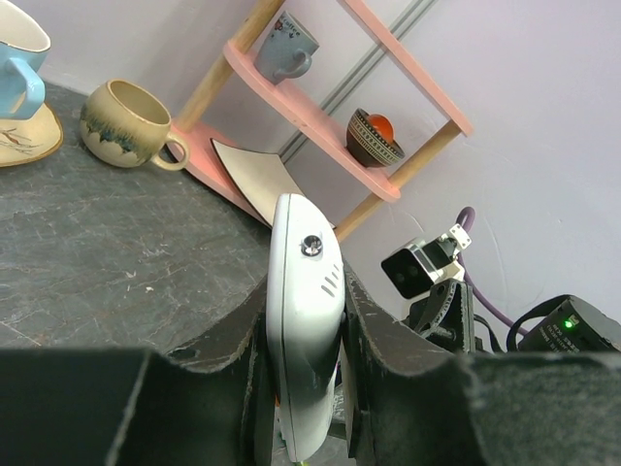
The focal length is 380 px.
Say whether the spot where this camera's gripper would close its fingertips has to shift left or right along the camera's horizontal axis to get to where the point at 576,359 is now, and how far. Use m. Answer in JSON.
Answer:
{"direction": "right", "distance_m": 0.026}

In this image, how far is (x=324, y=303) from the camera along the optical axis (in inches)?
3.62

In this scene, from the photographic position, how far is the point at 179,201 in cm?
55.7

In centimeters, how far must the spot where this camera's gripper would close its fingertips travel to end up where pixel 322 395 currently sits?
4.7

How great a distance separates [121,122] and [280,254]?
0.440 m

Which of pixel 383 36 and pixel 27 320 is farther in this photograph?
pixel 383 36

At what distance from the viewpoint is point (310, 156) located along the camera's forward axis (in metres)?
0.951

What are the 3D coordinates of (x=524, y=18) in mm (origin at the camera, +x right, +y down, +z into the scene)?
(399, -412, 722)

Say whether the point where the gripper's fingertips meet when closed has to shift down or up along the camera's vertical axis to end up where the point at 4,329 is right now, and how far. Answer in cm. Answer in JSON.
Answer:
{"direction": "down", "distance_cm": 5.4}

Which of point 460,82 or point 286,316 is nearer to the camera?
point 286,316

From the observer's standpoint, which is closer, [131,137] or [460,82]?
[131,137]

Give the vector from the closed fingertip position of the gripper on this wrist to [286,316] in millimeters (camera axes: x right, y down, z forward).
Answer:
(-5, 0, -60)

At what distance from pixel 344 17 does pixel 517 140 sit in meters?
0.418

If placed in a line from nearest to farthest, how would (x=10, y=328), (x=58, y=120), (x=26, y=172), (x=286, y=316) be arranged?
(x=286, y=316) < (x=10, y=328) < (x=26, y=172) < (x=58, y=120)

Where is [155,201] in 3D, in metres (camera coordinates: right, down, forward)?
(-0.219, -0.044, 0.517)

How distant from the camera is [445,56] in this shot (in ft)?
2.612

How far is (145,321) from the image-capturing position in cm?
38.0

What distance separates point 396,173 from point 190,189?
374 millimetres

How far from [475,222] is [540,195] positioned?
122 mm

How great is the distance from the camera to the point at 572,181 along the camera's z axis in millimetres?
671

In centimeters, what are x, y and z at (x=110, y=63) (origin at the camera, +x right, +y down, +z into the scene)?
(-32.0, -26.4, 58.3)

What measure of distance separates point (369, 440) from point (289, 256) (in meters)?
0.044

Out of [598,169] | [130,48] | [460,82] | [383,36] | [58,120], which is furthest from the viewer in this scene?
[460,82]

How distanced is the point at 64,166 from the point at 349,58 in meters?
0.651

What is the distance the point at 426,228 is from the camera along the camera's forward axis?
31.36 inches

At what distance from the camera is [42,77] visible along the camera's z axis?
21.04 inches

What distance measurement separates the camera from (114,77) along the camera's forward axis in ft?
1.980
